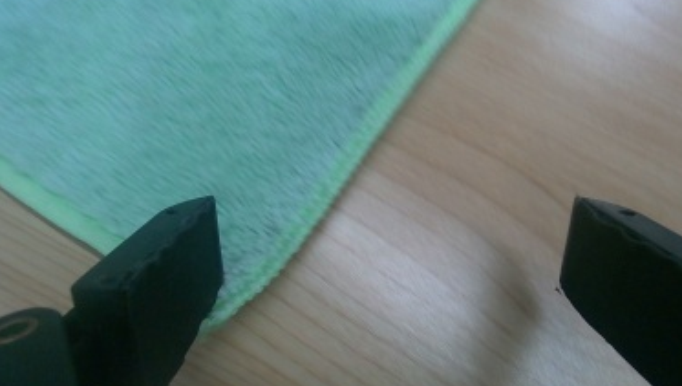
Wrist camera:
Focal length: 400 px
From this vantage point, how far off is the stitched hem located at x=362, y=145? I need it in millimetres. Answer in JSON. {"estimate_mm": 125}
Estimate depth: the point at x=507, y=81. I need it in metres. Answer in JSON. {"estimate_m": 0.137}
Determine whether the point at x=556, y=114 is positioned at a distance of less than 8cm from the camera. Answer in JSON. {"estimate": false}
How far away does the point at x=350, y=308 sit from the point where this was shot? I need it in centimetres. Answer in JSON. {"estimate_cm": 10.5}
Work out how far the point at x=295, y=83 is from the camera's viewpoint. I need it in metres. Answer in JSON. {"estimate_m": 0.133}
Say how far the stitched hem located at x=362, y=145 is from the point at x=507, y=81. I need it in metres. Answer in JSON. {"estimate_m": 0.058}
